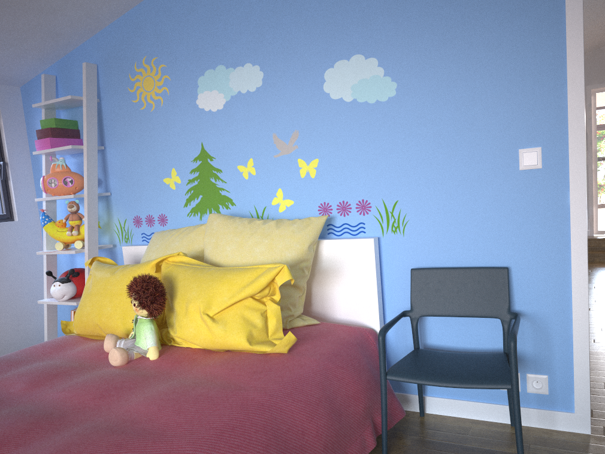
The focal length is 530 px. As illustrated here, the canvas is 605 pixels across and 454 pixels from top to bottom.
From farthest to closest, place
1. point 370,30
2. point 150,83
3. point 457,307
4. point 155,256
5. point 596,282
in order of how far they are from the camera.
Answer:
1. point 596,282
2. point 150,83
3. point 155,256
4. point 370,30
5. point 457,307

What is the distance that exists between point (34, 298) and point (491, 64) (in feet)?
9.94

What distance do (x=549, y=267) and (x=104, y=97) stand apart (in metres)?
2.52

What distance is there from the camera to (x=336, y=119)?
2427mm

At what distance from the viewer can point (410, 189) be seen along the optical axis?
2.30 meters

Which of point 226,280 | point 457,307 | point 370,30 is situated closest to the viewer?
point 226,280

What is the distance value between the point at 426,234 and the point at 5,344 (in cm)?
266

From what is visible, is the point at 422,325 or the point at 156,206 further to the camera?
the point at 156,206

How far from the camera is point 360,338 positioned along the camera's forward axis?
2218mm

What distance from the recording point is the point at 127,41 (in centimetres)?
297

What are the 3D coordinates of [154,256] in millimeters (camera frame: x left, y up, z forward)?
(724, -144, 2588)

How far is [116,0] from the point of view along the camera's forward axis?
2816mm

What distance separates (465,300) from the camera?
2156 millimetres

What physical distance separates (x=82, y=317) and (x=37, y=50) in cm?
166

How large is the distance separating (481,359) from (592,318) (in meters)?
3.12

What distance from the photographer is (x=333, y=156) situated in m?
2.45

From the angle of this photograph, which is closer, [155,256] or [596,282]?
[155,256]

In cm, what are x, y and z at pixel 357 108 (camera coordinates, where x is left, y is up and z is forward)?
(-24, 52, 237)

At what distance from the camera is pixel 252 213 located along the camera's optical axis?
2700 mm

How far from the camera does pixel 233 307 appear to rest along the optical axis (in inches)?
77.8

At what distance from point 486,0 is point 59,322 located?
10.3ft

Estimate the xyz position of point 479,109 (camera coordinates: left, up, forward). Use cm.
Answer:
(-70, 46, 213)
